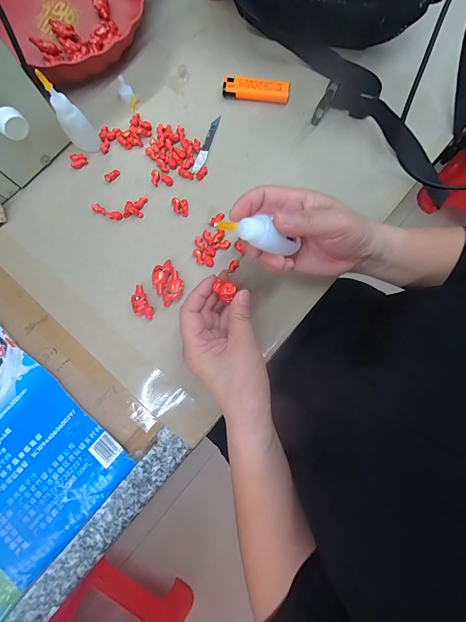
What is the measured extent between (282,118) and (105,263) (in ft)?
0.898

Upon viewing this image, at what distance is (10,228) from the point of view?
32.4cm

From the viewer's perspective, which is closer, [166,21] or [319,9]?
[319,9]

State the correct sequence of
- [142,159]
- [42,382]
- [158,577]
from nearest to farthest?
1. [42,382]
2. [142,159]
3. [158,577]

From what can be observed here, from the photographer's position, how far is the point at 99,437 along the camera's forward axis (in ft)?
0.967

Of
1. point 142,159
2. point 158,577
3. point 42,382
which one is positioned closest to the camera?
point 42,382

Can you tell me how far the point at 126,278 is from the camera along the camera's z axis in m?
0.322

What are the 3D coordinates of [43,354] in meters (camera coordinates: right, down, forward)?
(-0.200, 0.045, 0.307)

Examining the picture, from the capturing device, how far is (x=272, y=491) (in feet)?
0.841

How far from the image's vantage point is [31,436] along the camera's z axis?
295mm

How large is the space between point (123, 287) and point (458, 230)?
364 millimetres

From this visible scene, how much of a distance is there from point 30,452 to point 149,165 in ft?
1.082

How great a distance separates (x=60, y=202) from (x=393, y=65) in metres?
0.448

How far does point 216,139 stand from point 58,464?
0.391 metres

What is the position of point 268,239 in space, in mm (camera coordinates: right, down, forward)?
(26, -54, 220)

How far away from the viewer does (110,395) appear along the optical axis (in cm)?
30.4

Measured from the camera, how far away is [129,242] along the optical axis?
0.330 metres

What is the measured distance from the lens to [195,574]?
39.88 inches

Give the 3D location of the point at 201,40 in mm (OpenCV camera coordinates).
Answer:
(-41, -349, 361)

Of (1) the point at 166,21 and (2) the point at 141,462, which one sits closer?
(2) the point at 141,462

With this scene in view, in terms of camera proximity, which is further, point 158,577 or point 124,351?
point 158,577

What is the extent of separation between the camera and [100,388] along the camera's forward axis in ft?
0.998

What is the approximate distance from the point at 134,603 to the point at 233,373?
1020 millimetres
